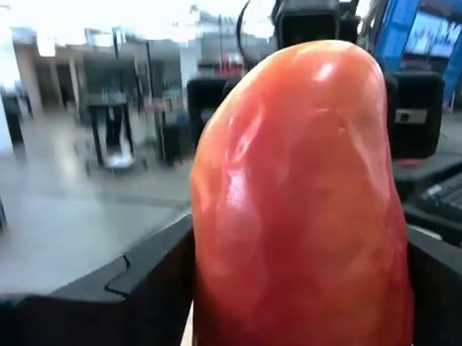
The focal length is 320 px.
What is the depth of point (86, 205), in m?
3.150
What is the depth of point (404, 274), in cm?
7.8
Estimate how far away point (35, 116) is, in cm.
470.7
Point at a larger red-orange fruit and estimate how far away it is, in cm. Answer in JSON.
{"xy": [302, 285], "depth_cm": 7.2}
